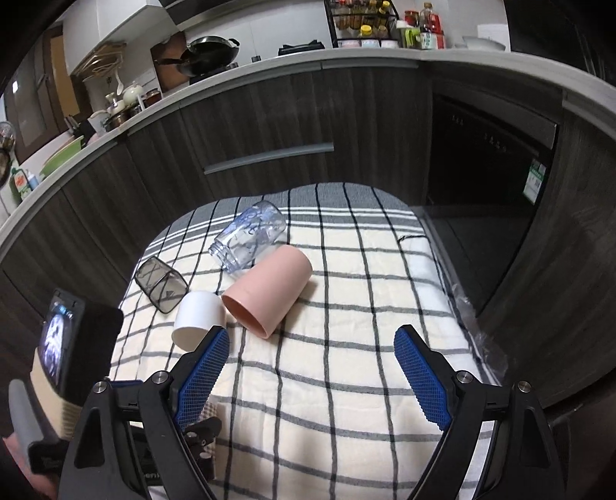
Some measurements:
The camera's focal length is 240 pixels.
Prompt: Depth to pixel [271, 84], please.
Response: Pixel [271, 84] lies at roughly 69.0 cm from the camera.

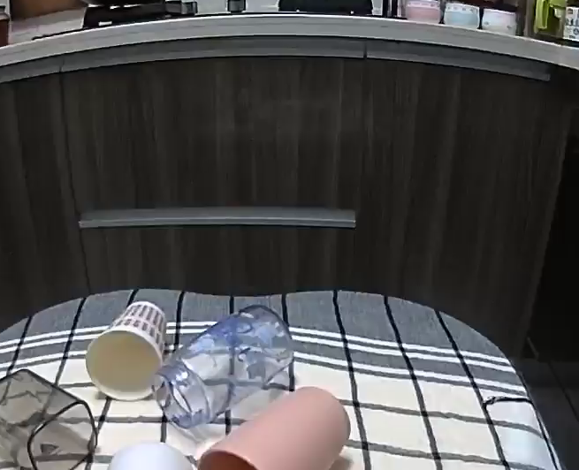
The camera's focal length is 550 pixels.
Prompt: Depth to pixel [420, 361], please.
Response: Pixel [420, 361] lies at roughly 54.1 cm from the camera.

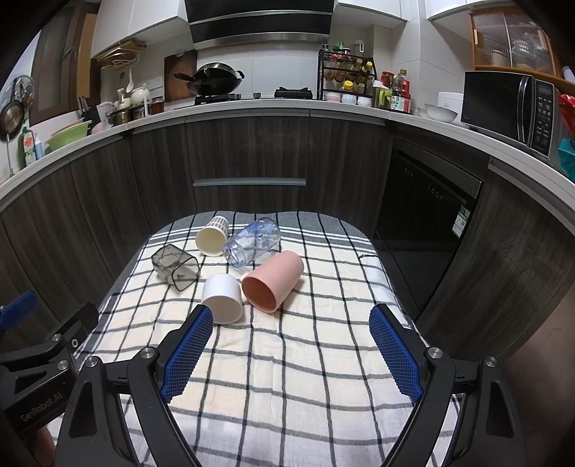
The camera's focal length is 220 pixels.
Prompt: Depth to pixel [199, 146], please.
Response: Pixel [199, 146] lies at roughly 95.7 cm from the camera.

